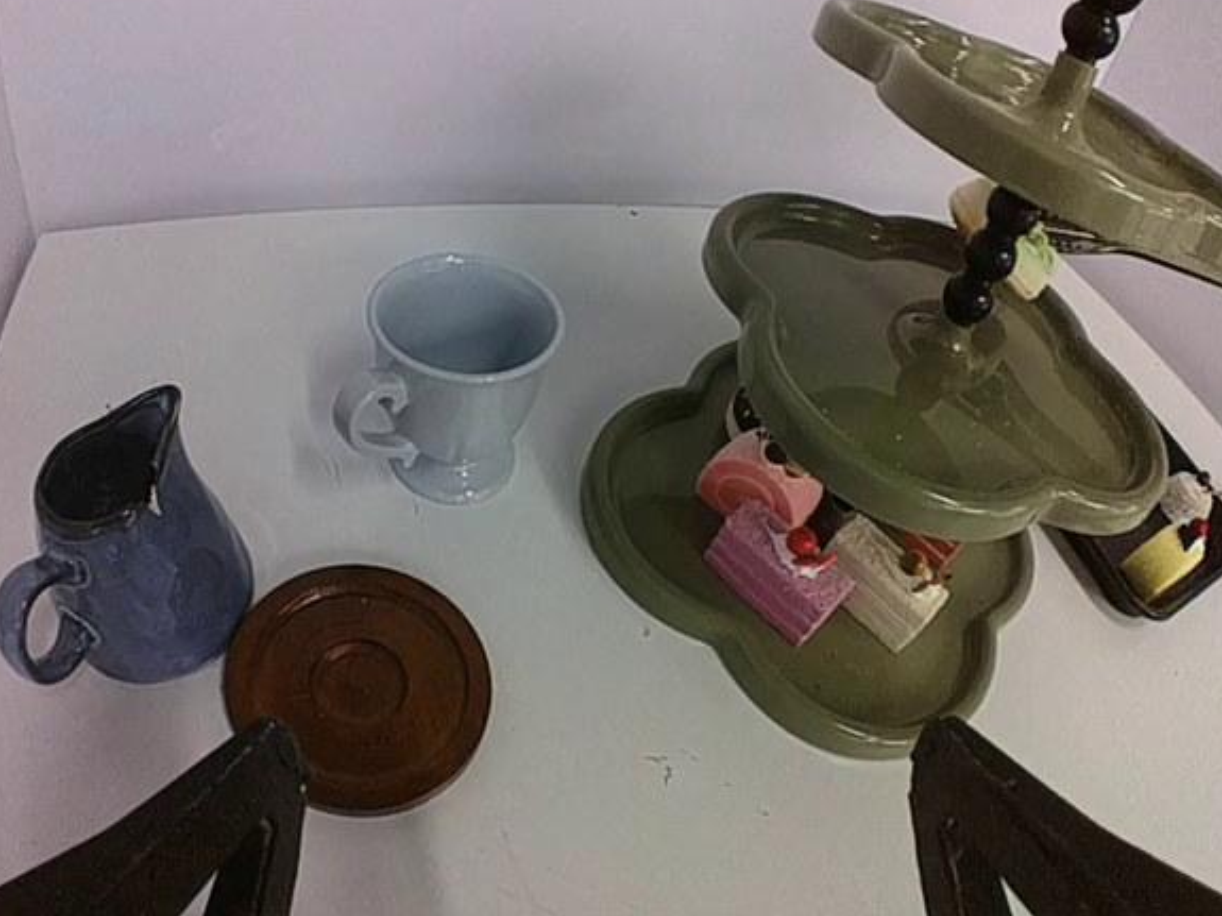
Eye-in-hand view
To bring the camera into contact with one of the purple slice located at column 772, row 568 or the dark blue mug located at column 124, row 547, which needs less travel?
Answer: the dark blue mug
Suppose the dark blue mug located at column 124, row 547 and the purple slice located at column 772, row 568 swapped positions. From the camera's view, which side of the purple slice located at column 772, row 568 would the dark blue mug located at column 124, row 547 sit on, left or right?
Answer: right
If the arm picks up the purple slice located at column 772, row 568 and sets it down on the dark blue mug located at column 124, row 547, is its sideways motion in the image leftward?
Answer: yes
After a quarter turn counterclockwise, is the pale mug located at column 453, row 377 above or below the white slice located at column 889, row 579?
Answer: below
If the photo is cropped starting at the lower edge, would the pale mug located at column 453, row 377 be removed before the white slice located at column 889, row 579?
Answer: no
